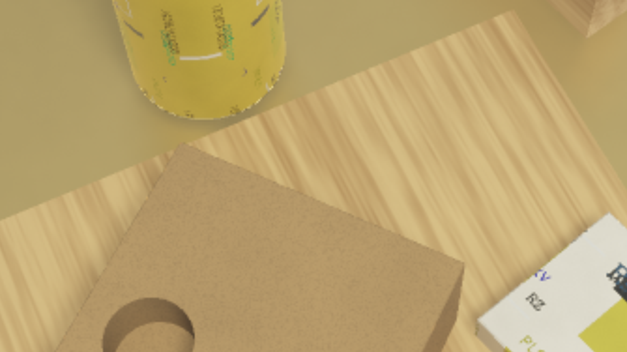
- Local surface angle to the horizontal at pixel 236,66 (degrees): 90 degrees
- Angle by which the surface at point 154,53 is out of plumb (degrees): 0 degrees
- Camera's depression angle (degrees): 63 degrees
